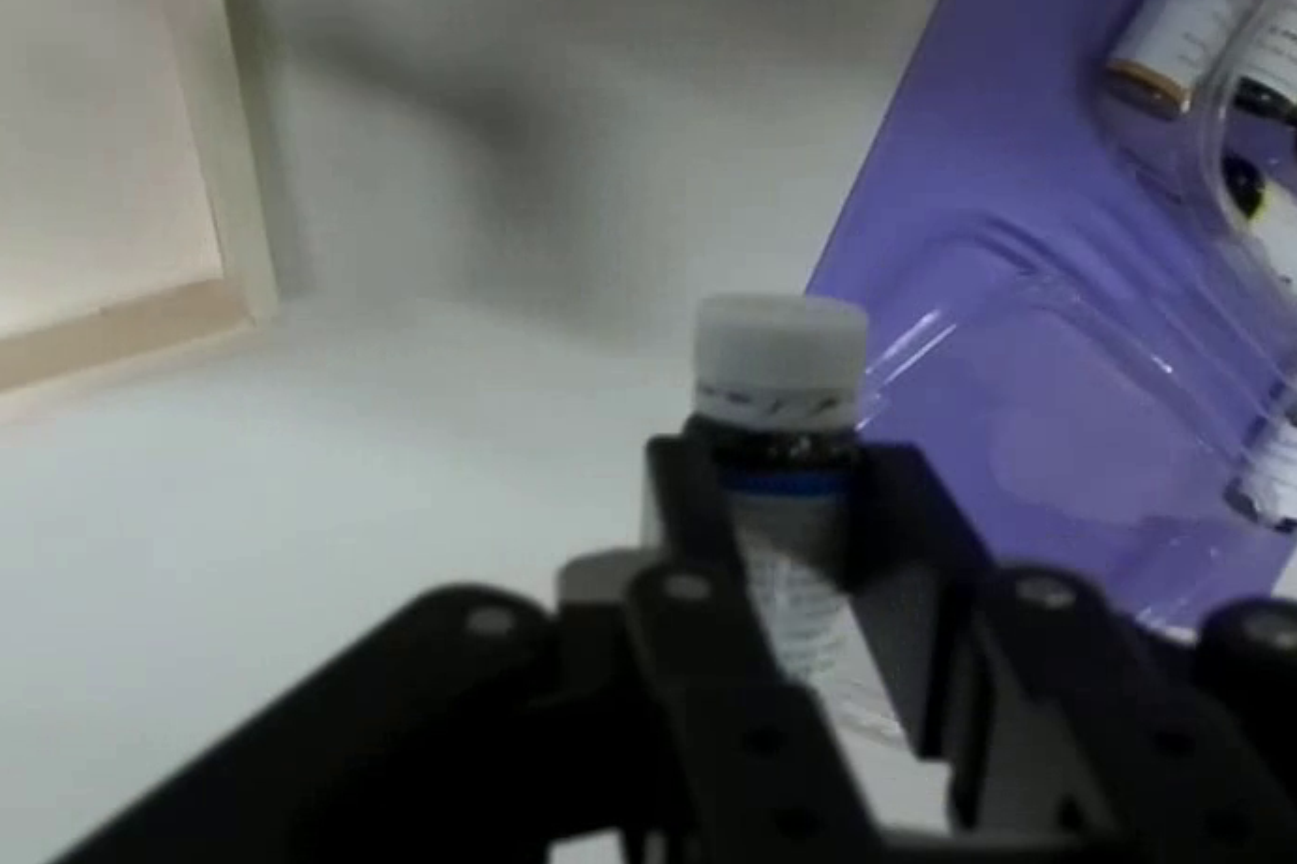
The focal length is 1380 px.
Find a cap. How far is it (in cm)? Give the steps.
Position in the image: (782, 342)
Endpoints: (694, 362), (864, 362)
Span in the image = 864 - 694 = 170 px
Physical span ≈ 2.1 cm
Depth = focal length × physical span / span in the image = 1380 × 2.1 / 170 = 17.0 cm
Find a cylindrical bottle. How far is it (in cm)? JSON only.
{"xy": [1174, 42], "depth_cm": 35.3}
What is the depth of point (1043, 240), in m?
0.39
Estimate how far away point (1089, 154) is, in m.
0.38
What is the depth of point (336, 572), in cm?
34.0
